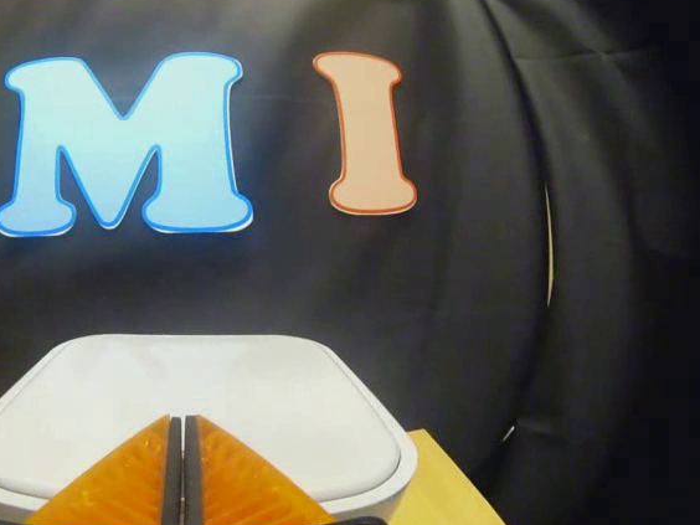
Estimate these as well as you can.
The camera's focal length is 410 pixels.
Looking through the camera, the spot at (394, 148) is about 64.5 centimeters away.
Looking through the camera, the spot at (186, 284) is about 51.5 centimeters away.
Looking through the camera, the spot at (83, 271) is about 45.1 centimeters away.
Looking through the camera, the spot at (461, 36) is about 70.4 centimeters away.
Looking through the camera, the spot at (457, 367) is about 74.2 centimeters away.
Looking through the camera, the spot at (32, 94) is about 38.9 centimeters away.
